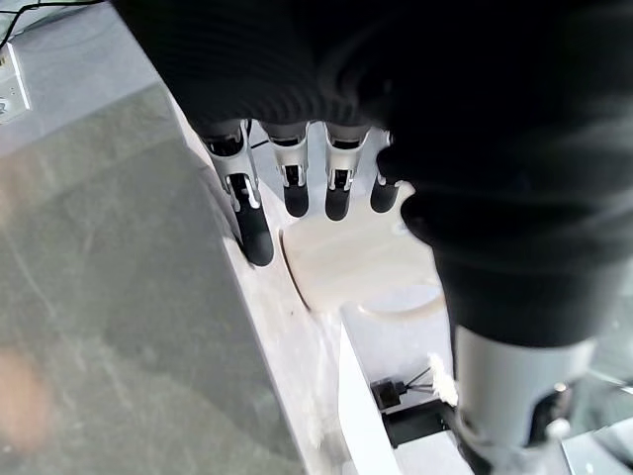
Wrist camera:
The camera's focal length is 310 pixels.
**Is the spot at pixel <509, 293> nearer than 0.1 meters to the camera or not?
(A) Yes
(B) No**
A

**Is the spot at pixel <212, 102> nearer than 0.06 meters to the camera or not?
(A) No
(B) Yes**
A

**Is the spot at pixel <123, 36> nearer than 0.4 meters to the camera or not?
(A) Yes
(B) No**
B

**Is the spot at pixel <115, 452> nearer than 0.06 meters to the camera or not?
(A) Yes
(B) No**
B

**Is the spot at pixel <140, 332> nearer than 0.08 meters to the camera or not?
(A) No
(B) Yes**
A

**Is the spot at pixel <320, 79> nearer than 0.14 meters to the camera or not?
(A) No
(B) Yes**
B

